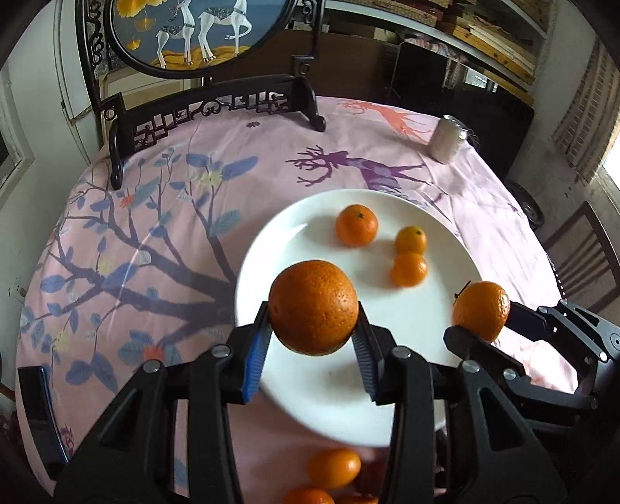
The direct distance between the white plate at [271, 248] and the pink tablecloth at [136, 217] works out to 0.201 m.
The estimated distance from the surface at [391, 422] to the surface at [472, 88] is 2.515 m.
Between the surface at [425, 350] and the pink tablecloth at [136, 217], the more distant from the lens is the pink tablecloth at [136, 217].
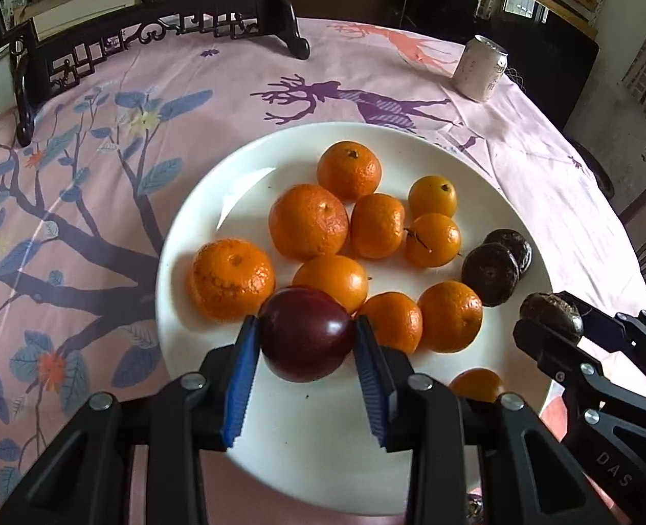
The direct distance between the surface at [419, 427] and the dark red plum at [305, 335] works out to 0.054 m.
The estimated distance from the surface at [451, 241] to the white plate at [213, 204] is 0.149 m.
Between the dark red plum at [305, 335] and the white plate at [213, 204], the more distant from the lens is the white plate.
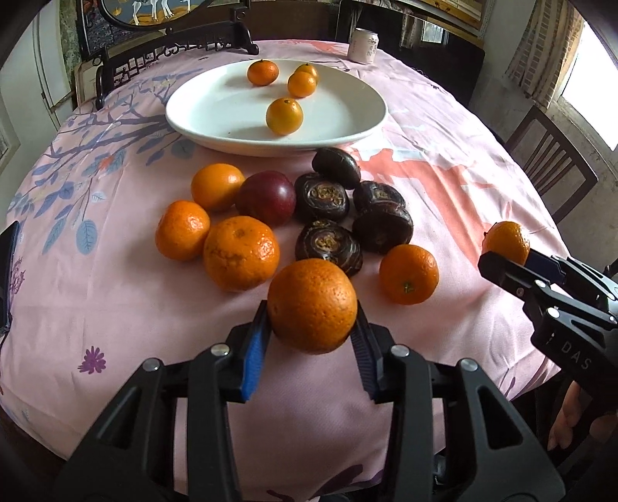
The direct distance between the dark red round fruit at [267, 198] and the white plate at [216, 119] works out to 0.158 m.
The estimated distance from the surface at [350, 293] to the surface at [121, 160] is 0.272 m.
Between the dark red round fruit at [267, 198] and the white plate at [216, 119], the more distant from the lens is the white plate.
